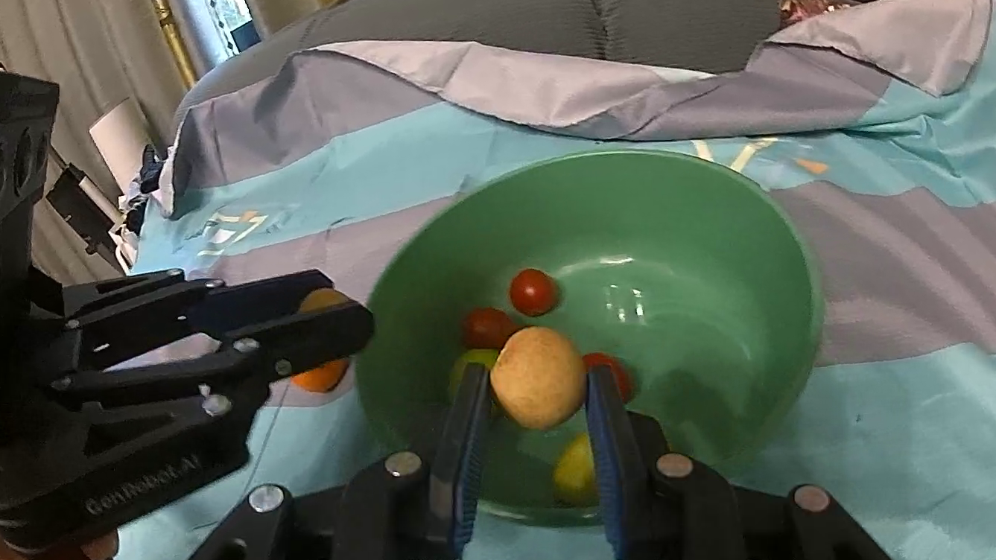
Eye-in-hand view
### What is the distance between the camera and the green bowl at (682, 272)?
The distance between the lens and the green bowl at (682, 272) is 259 millimetres.

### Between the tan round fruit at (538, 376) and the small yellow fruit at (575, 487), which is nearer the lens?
Of the tan round fruit at (538, 376) and the small yellow fruit at (575, 487), the one nearer the lens is the tan round fruit.

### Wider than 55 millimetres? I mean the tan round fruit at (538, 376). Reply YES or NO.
NO

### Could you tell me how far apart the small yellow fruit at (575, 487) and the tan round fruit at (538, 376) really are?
A straight line from the small yellow fruit at (575, 487) to the tan round fruit at (538, 376) would be 85 millimetres long.

